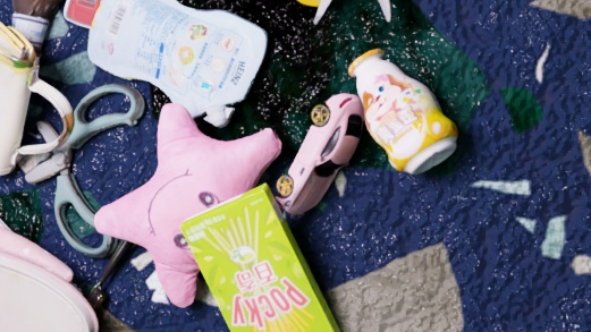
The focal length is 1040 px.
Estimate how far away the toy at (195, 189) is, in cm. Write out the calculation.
Edge pixels: (271, 129), (169, 302)
Real span across the view ≈ 18.7 cm
Apparent span = sqrt((271 - 169)^2 + (302 - 129)^2) = 201 px
Depth = focal length * real span / apparent span = 1040 * 18.7 / 201 = 96.8 cm
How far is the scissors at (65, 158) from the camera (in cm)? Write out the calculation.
Edge pixels: (120, 83), (85, 255)
Real span across the view ≈ 18.3 cm
Apparent span = sqrt((120 - 85)^2 + (255 - 83)^2) = 176 px
Depth = focal length * real span / apparent span = 1040 * 18.3 / 176 = 108.1 cm
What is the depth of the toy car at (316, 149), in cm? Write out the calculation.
Edge pixels: (353, 93), (290, 217)
Real span across the view ≈ 12.4 cm
Apparent span = sqrt((353 - 290)^2 + (217 - 93)^2) = 139 px
Depth = focal length * real span / apparent span = 1040 * 12.4 / 139 = 92.8 cm
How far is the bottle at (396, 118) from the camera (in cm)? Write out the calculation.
Edge pixels: (360, 54), (438, 164)
Real span across the view ≈ 11.5 cm
Apparent span = sqrt((438 - 360)^2 + (164 - 54)^2) = 135 px
Depth = focal length * real span / apparent span = 1040 * 11.5 / 135 = 88.6 cm
